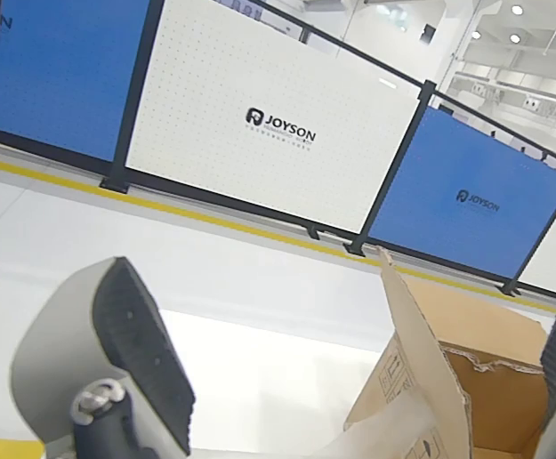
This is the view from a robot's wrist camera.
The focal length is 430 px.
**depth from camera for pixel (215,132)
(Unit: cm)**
248.4 centimetres

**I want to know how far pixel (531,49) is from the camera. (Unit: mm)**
7406 millimetres

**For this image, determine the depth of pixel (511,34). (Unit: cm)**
764.4 centimetres

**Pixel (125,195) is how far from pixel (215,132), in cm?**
59.8 centimetres

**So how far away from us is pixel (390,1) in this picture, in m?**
7.912 metres

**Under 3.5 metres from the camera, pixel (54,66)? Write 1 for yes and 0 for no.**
1

